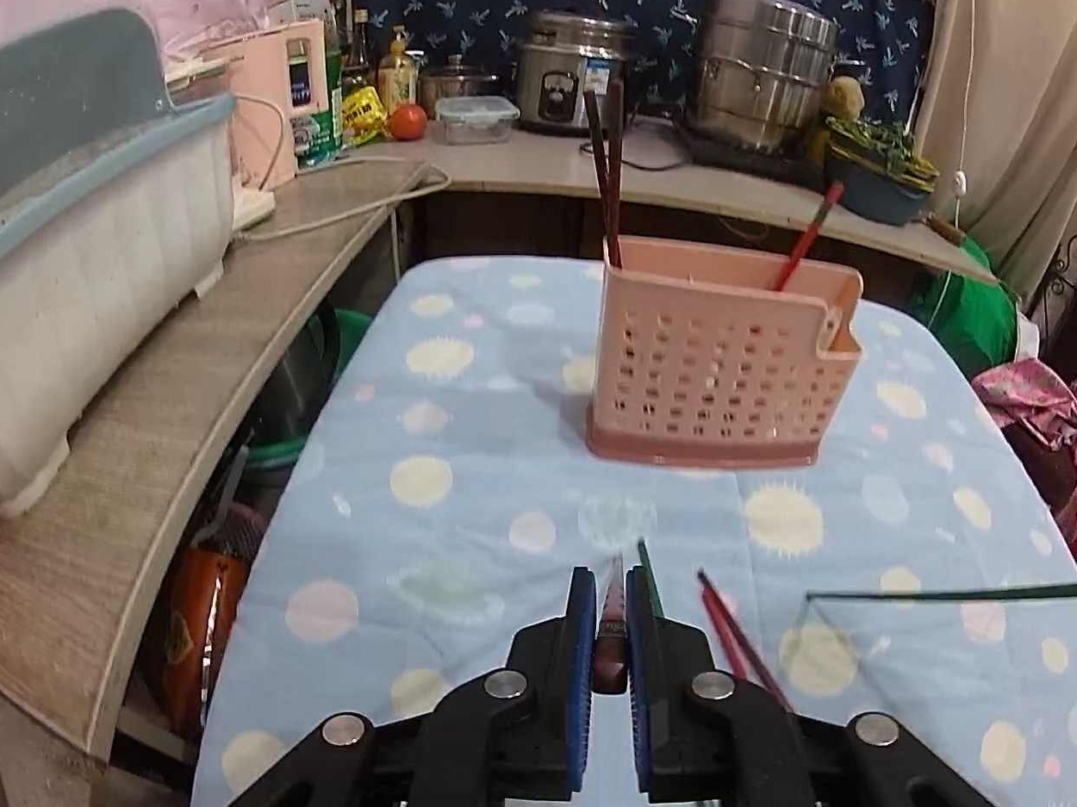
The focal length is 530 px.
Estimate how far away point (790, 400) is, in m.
0.356
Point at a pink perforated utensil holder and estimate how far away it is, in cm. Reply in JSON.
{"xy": [716, 368], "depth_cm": 33.6}
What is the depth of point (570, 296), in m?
0.548
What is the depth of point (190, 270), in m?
0.335
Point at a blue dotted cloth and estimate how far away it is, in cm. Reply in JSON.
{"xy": [447, 496], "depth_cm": 34.6}
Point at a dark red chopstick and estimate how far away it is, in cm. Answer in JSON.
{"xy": [835, 189], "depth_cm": 31.9}
